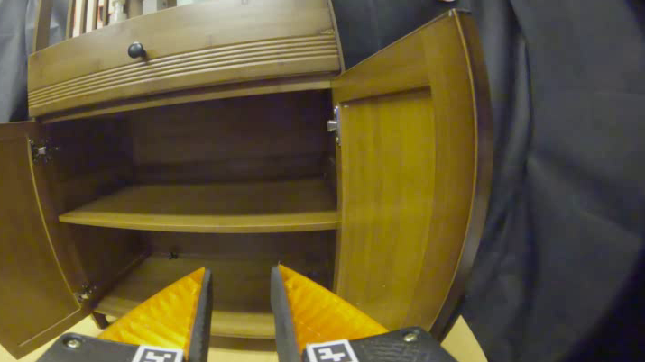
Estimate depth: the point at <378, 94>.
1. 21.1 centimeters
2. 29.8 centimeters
1
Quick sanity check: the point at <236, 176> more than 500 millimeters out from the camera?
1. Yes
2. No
1
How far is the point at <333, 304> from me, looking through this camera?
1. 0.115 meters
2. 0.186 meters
1
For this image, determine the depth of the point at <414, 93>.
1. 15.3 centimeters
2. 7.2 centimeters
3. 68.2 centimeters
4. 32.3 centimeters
1
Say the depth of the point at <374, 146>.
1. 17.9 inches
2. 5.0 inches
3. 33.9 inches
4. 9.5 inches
4
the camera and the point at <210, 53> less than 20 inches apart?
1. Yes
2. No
1
